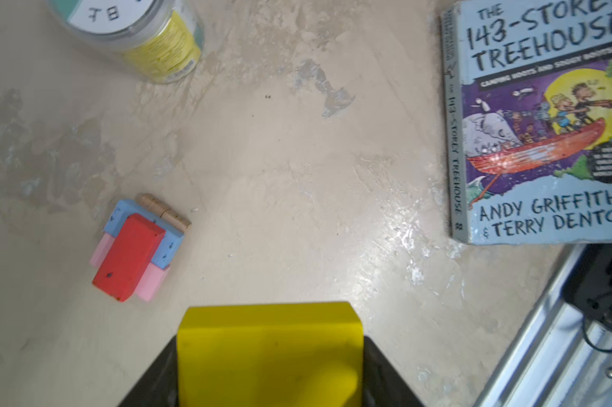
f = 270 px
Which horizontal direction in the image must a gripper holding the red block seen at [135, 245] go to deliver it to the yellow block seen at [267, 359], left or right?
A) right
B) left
A) right
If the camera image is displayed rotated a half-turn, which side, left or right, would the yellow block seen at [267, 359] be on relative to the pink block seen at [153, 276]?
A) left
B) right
A) left
